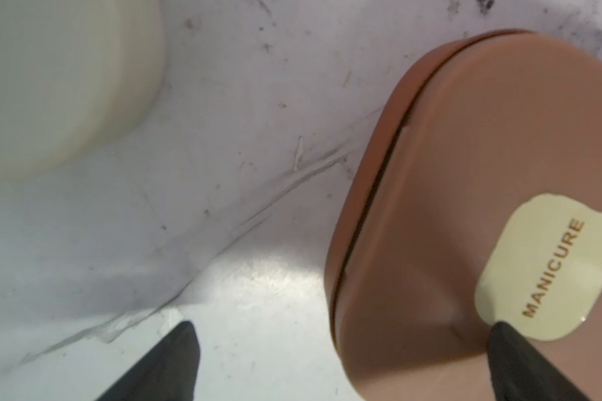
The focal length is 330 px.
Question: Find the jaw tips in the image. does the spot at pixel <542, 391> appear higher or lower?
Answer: Lower

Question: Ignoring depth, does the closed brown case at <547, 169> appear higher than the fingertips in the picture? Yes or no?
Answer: Yes

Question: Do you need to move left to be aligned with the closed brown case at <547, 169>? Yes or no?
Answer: No

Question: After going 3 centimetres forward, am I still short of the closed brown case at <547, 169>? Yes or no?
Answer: No

